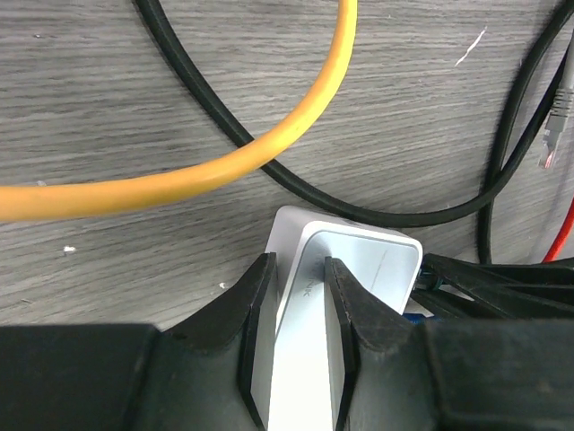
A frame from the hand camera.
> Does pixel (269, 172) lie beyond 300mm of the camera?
no
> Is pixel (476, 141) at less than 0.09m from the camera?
no
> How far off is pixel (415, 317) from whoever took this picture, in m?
0.212m
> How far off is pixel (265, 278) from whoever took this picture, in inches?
4.7in
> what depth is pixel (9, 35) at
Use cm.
10.5cm
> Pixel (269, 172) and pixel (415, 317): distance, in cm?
12.5cm
